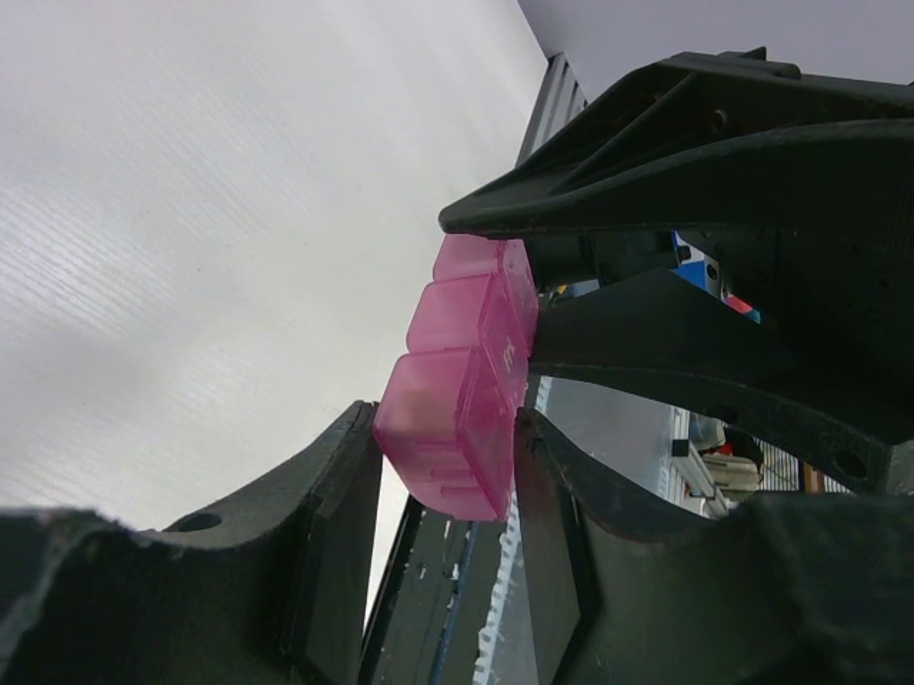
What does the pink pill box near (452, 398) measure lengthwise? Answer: 7.6 centimetres
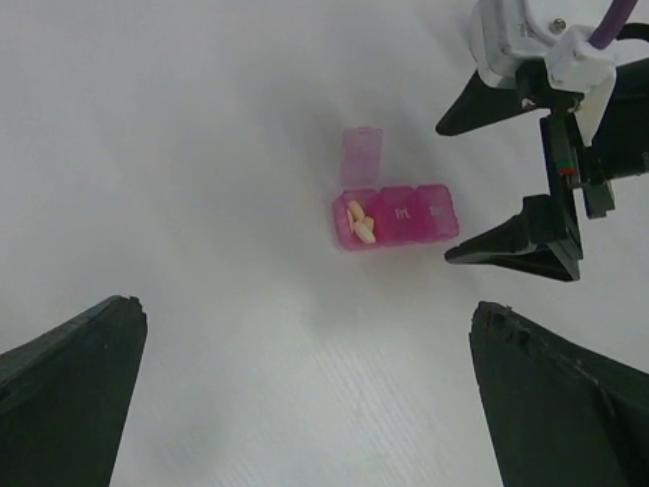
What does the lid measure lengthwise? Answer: 3.8 centimetres
